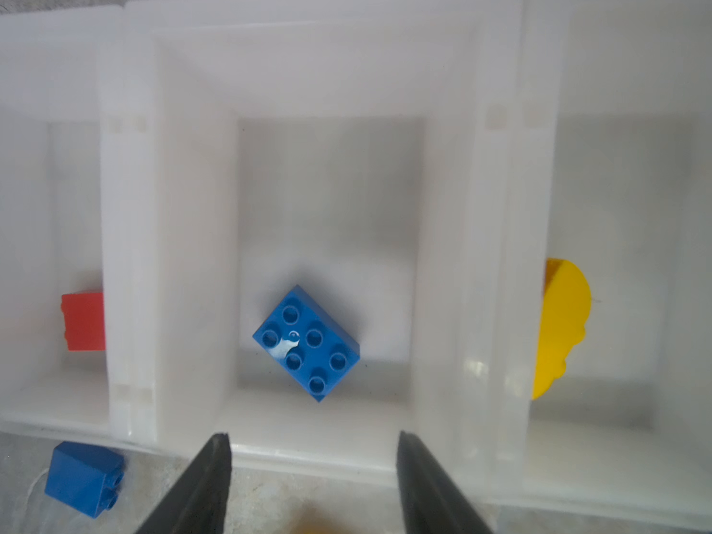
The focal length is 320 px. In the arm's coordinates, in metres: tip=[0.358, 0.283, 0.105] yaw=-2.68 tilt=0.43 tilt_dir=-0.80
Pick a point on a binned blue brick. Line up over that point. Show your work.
Binned blue brick: at (306, 342)
Going straight down, the gripper lands at: (341, 368)
Error right in the picture ≈ -0.017 m
Error up in the picture ≈ 0.012 m
Picture right, in the arm's axes = (cos(yaw), sin(yaw)) = (cos(-2.68), sin(-2.68)) = (-0.895, -0.445)
Picture up, in the arm's axes = (-sin(yaw), cos(yaw)) = (0.445, -0.895)
Move = error right × picture right + error up × picture up = -0.017 × (-0.895, -0.445) + 0.012 × (0.445, -0.895) = (0.021, -0.003) m
Target = tip + move = (0.358, 0.283) + (0.021, -0.003) = (0.379, 0.280) m
Distance to move = √(0.021² + (-0.003)²) = 0.021 m
Lined up before moving (within 0.02 m)? 0.021 ≥ 0.02, so no
